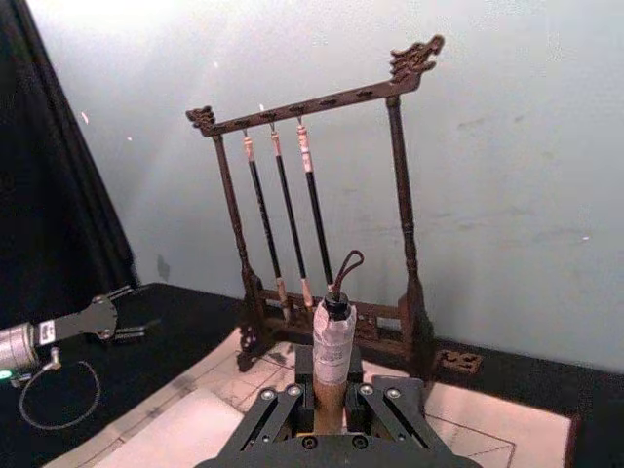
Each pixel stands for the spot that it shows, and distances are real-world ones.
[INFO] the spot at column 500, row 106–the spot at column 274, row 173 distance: 0.350 m
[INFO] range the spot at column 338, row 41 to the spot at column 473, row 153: 0.220 m
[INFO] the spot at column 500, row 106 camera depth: 0.400 m
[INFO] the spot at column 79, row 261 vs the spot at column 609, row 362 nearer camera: the spot at column 609, row 362
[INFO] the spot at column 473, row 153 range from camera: 0.433 m
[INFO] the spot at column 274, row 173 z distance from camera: 0.633 m
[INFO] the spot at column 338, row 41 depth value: 0.486 m
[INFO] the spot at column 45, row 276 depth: 0.965 m
